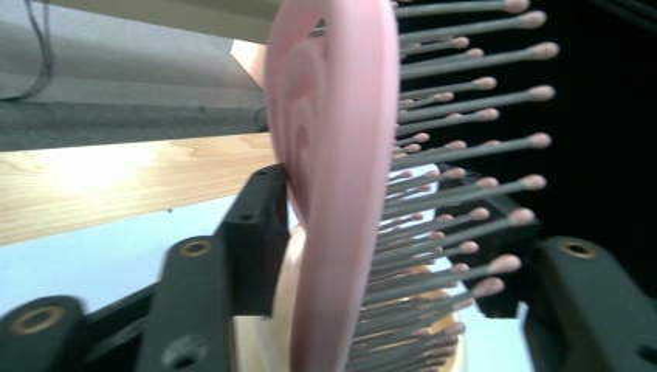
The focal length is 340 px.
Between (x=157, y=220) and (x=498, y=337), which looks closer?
(x=157, y=220)

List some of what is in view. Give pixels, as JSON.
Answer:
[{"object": "pink hairbrush", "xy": [333, 186]}]

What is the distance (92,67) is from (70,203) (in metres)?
1.55

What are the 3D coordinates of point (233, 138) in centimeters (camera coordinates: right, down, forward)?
(-10.9, -5.4, 38.6)

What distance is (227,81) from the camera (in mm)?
1832

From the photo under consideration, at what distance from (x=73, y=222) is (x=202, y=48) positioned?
202.6 centimetres

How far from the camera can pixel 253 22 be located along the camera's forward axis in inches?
58.11

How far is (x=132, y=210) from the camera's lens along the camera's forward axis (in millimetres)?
256

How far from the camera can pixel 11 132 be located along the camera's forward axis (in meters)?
1.05

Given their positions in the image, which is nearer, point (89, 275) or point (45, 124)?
point (89, 275)

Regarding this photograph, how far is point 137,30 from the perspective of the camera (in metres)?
1.82

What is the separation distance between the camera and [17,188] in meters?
0.23

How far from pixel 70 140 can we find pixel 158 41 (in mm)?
964

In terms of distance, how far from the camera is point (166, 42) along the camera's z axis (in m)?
1.85

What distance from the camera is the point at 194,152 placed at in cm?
34.0

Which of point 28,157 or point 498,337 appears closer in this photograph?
point 28,157

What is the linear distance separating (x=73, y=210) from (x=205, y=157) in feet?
0.42

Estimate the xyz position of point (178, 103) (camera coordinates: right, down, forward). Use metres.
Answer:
(-0.675, -0.375, 1.513)
